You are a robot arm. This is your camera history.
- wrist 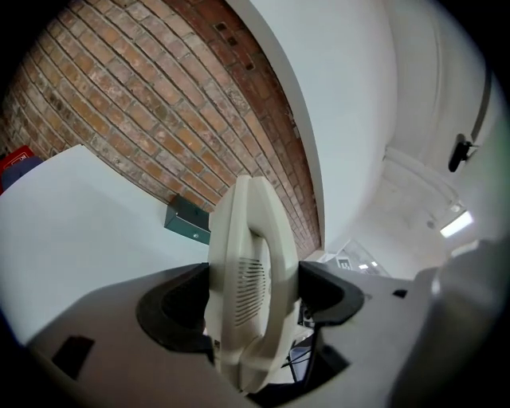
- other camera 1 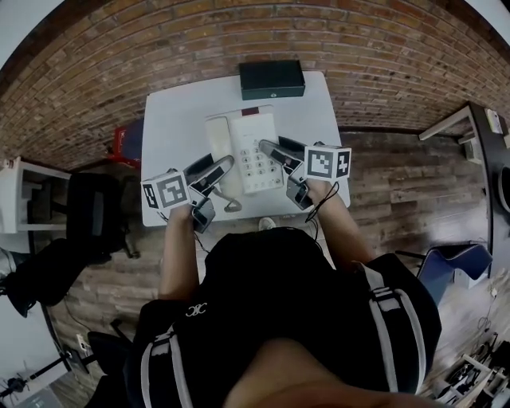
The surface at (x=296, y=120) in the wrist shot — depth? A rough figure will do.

around 18 inches

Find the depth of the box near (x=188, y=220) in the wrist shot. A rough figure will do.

around 17 inches

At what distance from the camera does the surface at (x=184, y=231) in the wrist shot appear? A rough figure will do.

around 17 inches

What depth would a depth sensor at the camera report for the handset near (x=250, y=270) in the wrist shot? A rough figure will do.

around 4 inches

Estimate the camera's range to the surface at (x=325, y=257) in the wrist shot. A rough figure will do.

around 96 inches

